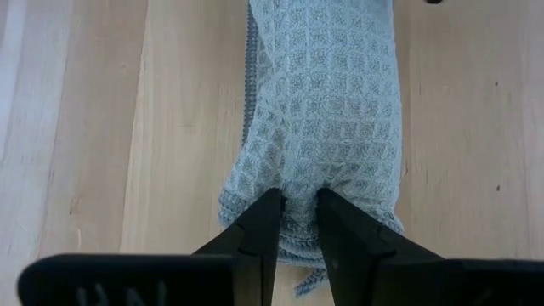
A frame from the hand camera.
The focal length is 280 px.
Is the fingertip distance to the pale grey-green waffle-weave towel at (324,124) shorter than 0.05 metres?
yes

